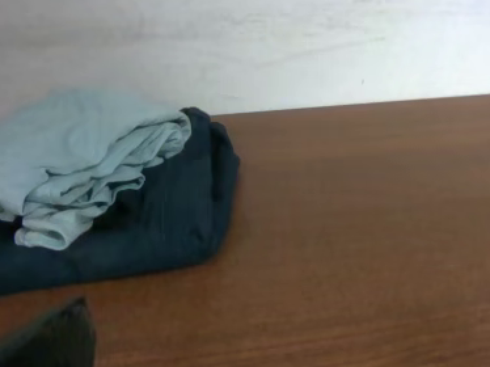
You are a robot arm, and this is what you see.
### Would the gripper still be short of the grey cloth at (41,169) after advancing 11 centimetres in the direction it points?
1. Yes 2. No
1.

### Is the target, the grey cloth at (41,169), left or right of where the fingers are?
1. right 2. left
2.

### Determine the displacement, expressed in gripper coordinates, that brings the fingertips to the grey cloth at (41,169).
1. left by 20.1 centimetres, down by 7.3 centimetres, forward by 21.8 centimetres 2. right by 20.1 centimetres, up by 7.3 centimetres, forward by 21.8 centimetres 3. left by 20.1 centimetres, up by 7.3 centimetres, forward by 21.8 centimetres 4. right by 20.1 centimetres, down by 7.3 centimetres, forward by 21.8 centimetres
1.

